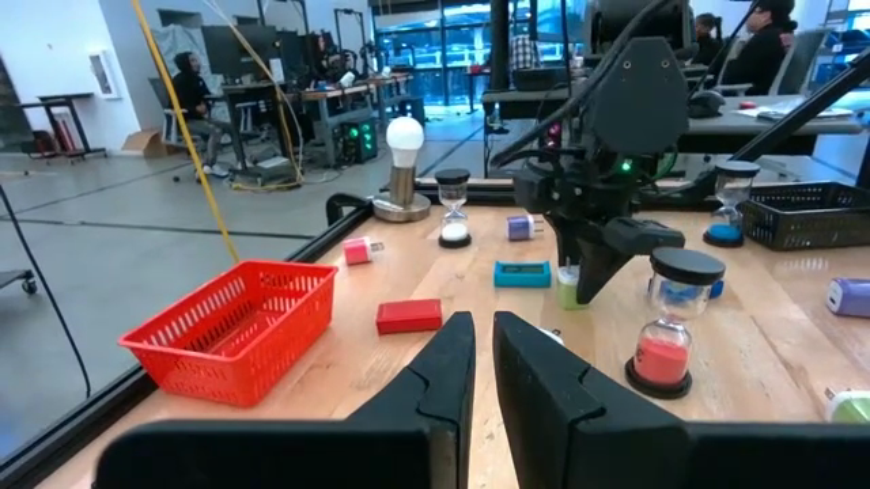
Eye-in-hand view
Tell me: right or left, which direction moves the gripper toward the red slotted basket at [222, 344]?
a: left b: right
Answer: a
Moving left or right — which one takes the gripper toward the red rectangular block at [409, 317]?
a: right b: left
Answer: b
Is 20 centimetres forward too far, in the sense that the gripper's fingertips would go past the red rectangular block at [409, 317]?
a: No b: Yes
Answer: a
